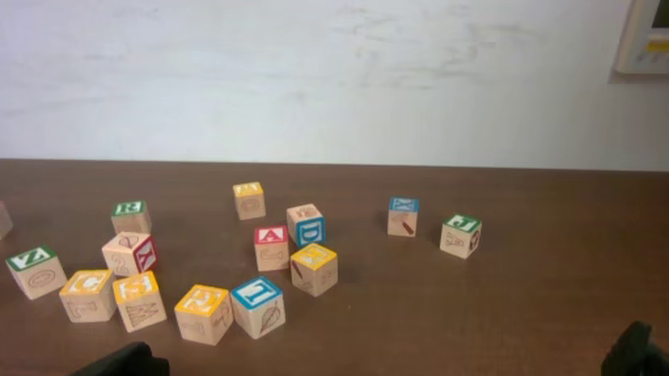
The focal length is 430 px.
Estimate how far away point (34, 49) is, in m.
0.556
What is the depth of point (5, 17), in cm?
53.8
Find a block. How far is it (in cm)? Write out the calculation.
Location: (272, 246)
Edges: (269, 227), (273, 270)
Size in the image = sqrt((273 - 269)^2 + (270 - 227)^2) = 43 px
Actual size ≈ 4.2 cm
Depth = focal length * actual size / size in the image = 430 * 4.2 / 43 = 42.0 cm
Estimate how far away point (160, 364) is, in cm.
9.3
